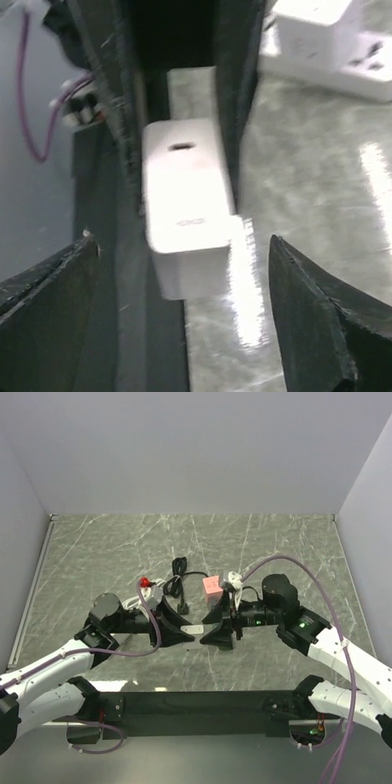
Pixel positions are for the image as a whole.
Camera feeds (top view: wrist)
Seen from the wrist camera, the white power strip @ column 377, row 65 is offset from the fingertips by 7 in to the right.
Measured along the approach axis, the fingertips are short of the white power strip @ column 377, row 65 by 10 in.
